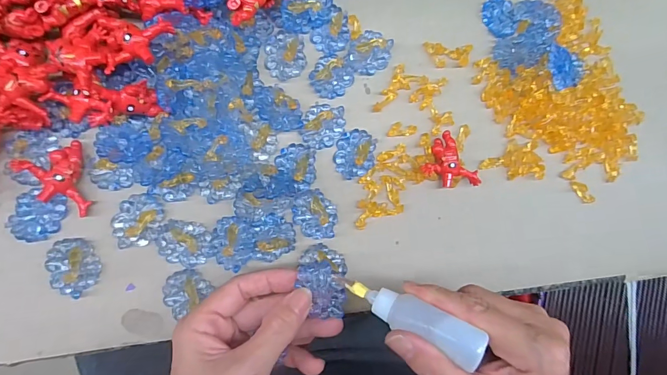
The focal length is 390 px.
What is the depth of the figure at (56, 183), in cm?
25.3
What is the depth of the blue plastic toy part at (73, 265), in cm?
25.7
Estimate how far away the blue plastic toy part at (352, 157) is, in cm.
29.4
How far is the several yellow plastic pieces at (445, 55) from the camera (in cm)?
31.7
